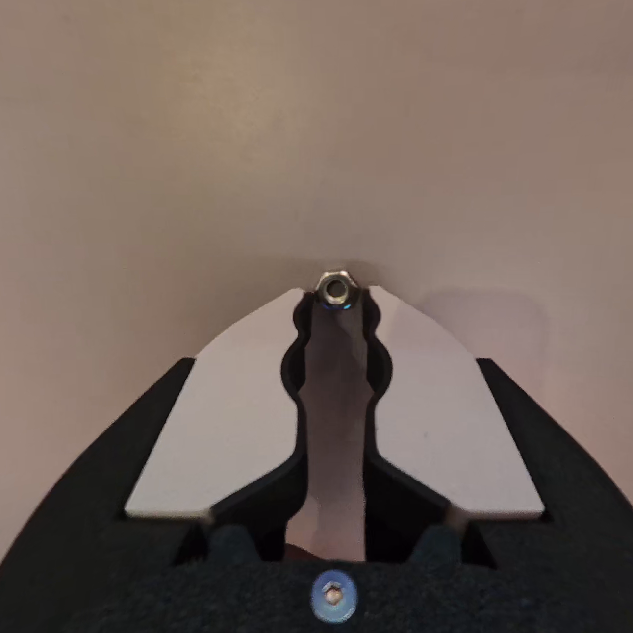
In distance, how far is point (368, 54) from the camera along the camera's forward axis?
129mm

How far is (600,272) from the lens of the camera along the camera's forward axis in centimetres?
13.7

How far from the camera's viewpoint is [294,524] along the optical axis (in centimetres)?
17.2

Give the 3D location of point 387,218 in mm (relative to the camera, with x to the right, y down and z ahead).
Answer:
(26, -35, 140)

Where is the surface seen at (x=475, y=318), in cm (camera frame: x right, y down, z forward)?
(6.1, 0.1, 14.5)

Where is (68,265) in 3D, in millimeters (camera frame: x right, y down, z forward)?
(-91, -19, 154)

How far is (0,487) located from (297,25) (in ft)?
0.71

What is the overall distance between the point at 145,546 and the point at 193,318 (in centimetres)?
10.3

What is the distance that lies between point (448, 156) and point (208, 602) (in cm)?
13.6

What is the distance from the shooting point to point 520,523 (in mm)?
59

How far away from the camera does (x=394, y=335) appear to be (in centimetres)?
10.1

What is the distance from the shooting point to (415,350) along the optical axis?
9.6 centimetres

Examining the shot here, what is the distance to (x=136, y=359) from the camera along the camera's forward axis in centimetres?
16.0

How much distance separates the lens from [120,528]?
0.06 metres

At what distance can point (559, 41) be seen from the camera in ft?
0.40
